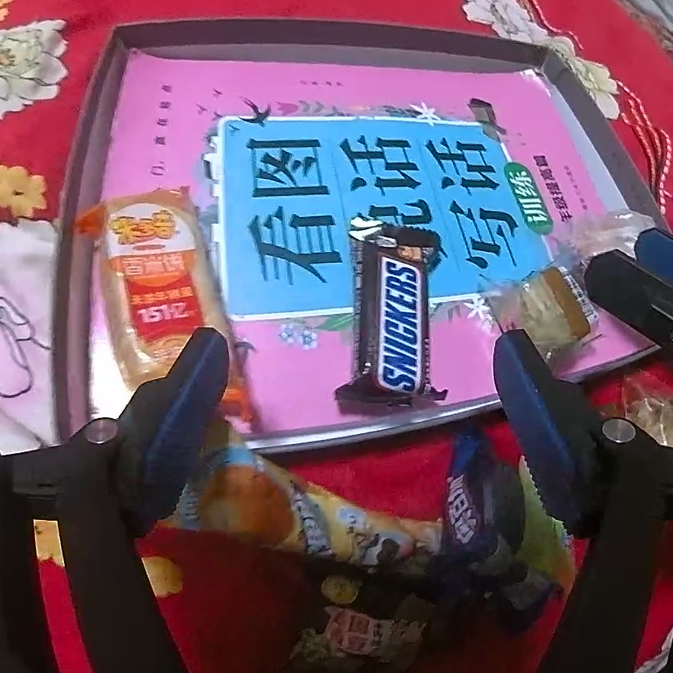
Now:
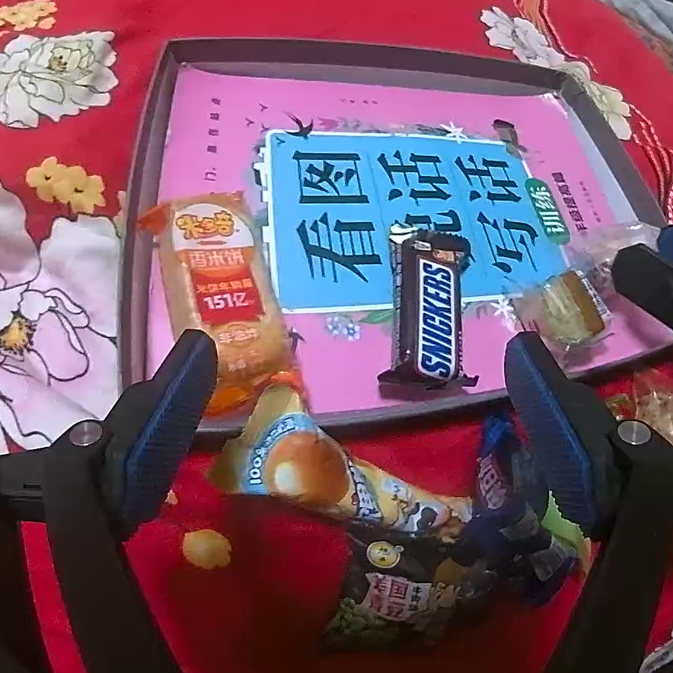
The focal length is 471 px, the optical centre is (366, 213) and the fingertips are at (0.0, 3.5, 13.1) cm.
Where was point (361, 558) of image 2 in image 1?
[316, 593]
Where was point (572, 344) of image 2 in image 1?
[553, 349]
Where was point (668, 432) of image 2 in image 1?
[658, 435]
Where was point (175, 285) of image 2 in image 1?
[111, 295]
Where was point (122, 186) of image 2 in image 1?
[62, 186]
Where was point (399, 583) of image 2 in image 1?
[359, 618]
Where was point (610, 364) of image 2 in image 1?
[597, 367]
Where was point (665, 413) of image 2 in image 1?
[657, 421]
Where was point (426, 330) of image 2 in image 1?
[388, 339]
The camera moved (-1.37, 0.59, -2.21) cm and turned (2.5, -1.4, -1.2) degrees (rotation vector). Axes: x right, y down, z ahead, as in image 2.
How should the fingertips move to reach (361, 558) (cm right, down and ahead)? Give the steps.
In image 1: (316, 593)
Lens distortion: too large to triangulate
Depth by eye ~ 13.2 cm
Right of the camera ~ -0.2 cm
Down from the camera ~ 12.0 cm
From the fingertips = (right, down, depth) - fingertips = (-0.2, 12.0, 13.2) - (0.0, 3.5, 13.1) = (-0.2, 8.5, 0.1) cm
If I closed now, would that point be between the fingertips? no
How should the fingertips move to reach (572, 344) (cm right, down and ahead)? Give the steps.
In image 1: (553, 349)
Lens distortion: large, but it has little effect on this depth
Corrected for the turn = (553, 349) rotated by (-2.5, 1.4, 1.2) degrees = (566, 377)
Shift in y = 377 - 344 = 33 px
Pixels from centre = 377 - 213 = 164 px
Depth = (focal length * move down - pixels from centre * move ahead) / shift = (471 * 0.59 - 164 * (-2.21)) / 33 = (277.89 - (-362.44)) / 33 = 640.33 / 33 = 19.4 cm
Right of the camera ~ 9.4 cm
Down from the camera ~ 6.0 cm
From the fingertips = (right, down, depth) - fingertips = (9.4, 6.0, 19.4) - (0.0, 3.5, 13.1) = (9.4, 2.5, 6.3) cm
If I closed now, would that point be between the fingertips? no
